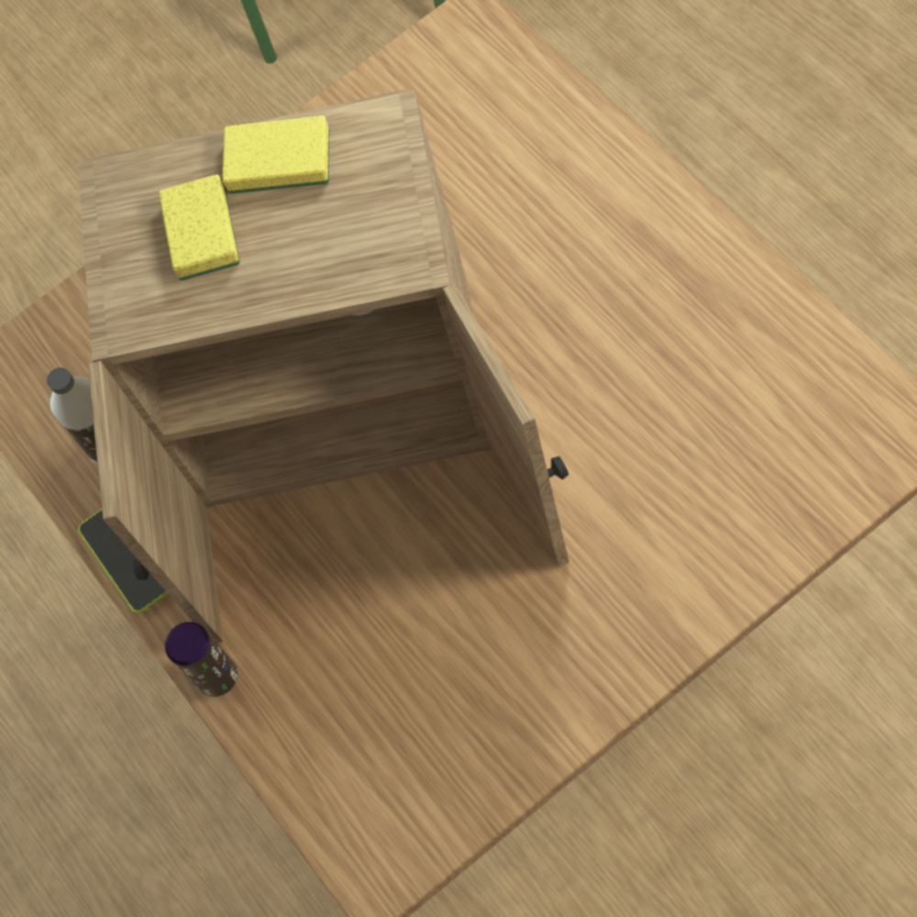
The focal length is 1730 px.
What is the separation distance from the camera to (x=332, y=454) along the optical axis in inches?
85.67

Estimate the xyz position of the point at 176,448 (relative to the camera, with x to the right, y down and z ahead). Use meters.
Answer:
(-0.334, -0.011, 2.048)

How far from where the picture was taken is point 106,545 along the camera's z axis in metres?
2.179

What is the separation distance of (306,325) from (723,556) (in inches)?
22.33

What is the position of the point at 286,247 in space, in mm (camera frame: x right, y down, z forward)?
(-183, -226, 1843)

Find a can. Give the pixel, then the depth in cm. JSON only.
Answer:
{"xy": [201, 658], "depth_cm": 196.7}

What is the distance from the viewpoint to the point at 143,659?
312.9 cm

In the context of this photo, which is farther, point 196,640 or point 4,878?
point 4,878

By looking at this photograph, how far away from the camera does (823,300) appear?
2.185m

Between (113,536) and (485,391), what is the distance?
57.8 cm

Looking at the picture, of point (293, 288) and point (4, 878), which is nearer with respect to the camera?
point (293, 288)

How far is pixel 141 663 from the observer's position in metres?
3.127

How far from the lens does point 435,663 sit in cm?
206.2

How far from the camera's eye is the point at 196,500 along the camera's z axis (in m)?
2.138

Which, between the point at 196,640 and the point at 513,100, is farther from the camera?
the point at 513,100

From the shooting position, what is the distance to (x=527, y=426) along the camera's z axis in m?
1.727

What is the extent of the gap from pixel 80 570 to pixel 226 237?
1.531 metres

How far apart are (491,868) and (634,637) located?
3.220ft
